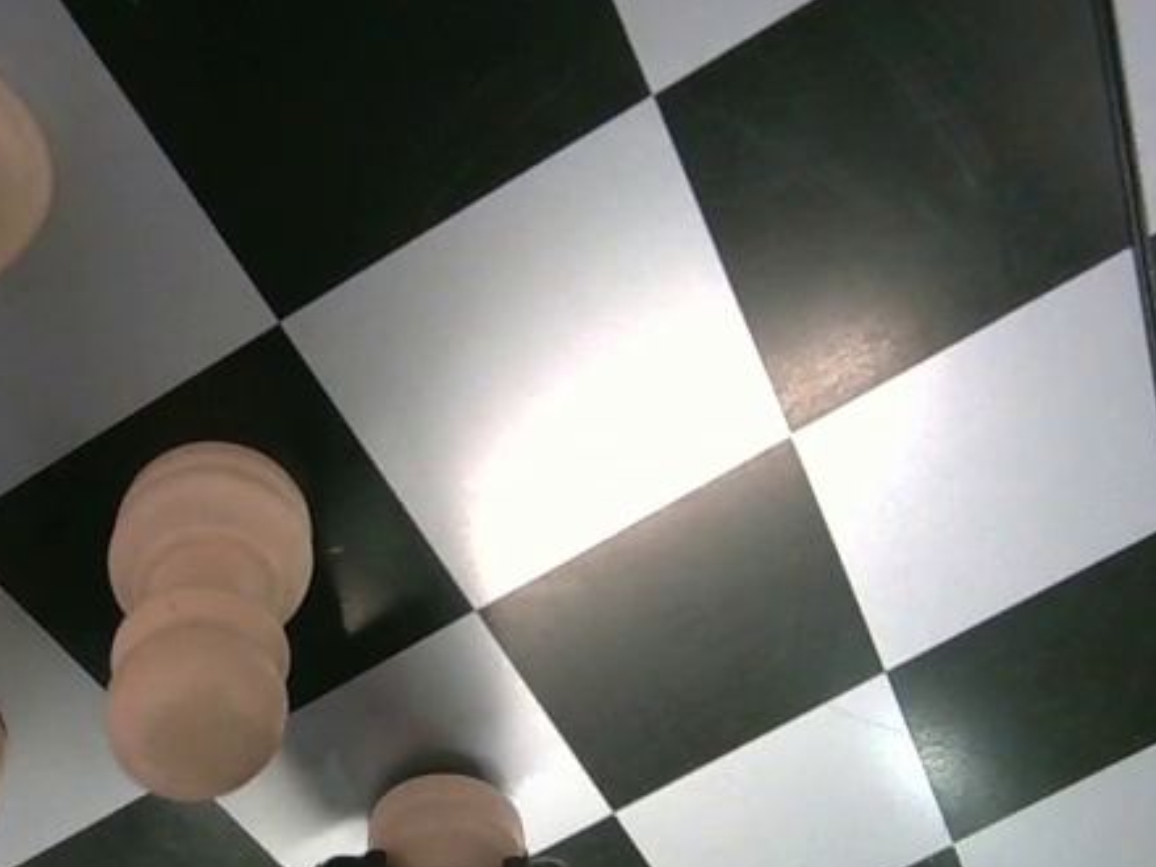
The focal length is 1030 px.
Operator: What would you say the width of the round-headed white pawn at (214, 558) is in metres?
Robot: Approximately 0.010 m.
